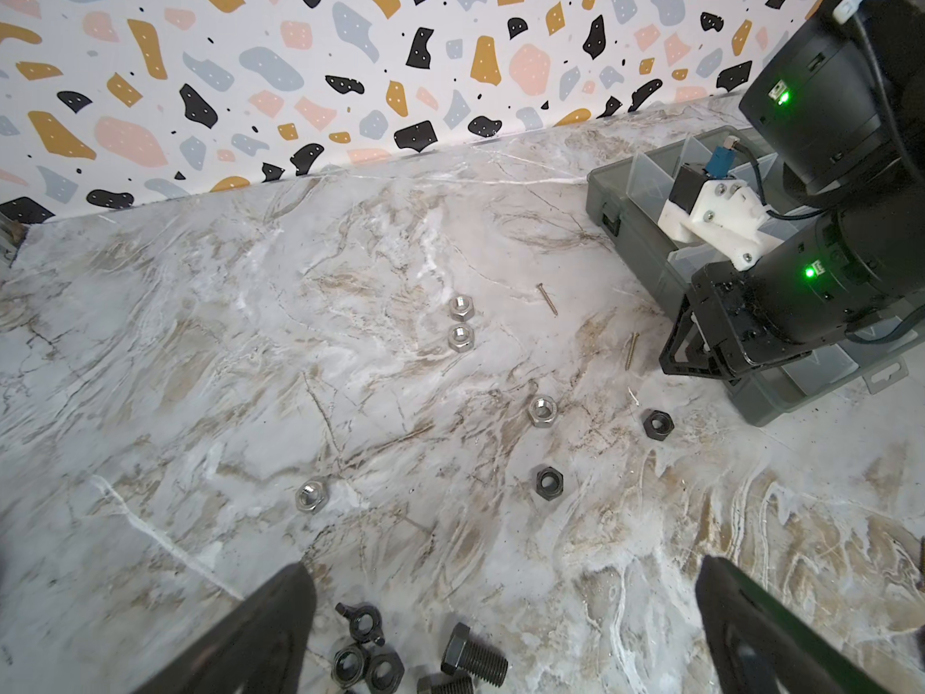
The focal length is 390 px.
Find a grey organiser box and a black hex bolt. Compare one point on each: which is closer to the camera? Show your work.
Grey organiser box: at (628, 184), depth ≈ 42.1 cm
Black hex bolt: at (470, 656), depth ≈ 24.7 cm
Compare the depths: 24.7 < 42.1
Answer: black hex bolt
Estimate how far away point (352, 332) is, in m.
0.393
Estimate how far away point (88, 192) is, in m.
0.491
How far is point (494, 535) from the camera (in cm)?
29.9
